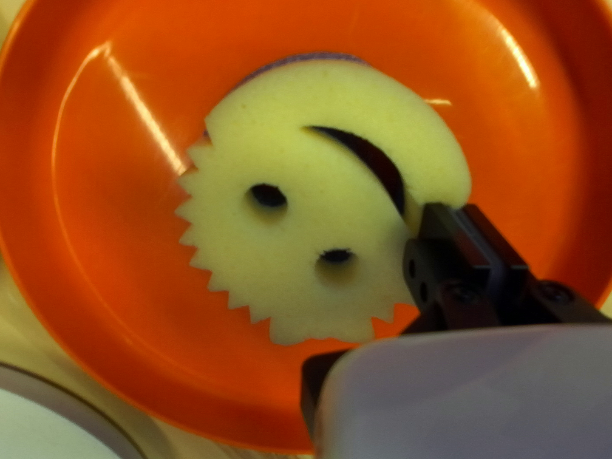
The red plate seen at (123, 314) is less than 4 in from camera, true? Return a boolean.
false
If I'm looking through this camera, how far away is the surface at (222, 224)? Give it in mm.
About 163 mm from the camera.
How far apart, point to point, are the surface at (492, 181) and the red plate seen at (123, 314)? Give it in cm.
The distance is about 18.1 cm.
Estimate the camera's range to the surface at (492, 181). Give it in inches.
Somewhere near 7.7 in.
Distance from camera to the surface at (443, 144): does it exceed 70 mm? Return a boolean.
true
